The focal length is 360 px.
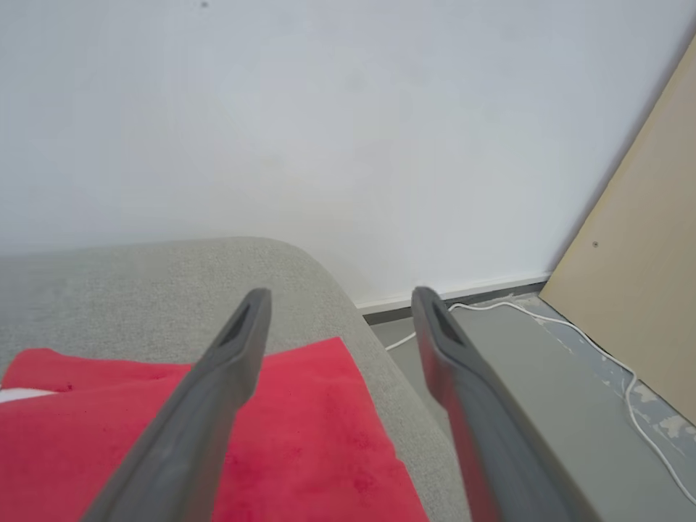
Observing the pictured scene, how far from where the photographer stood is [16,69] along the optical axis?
32.1 centimetres

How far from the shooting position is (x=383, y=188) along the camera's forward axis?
0.574m

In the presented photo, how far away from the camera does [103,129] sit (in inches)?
15.03

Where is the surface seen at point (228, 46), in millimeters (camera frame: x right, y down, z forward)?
(-131, -233, 383)

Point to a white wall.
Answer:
(251,131)

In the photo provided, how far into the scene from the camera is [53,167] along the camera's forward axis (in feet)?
1.256

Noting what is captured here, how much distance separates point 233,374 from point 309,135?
0.448 m

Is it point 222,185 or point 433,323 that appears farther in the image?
point 222,185

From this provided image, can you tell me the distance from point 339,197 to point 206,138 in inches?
8.17

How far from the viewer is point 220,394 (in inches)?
2.86

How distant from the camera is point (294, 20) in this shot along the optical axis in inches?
15.53

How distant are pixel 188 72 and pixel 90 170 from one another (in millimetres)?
157

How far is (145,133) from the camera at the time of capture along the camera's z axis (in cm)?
40.2

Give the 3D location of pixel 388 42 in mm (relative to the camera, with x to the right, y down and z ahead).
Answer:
(50, -277, 447)

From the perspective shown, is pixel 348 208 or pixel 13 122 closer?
pixel 13 122

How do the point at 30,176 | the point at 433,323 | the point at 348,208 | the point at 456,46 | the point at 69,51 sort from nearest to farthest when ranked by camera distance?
the point at 433,323, the point at 69,51, the point at 30,176, the point at 456,46, the point at 348,208

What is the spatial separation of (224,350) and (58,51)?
41.1 cm

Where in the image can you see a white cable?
[631, 402]

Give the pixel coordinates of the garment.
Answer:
(317, 442)

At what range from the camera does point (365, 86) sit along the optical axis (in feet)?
1.544
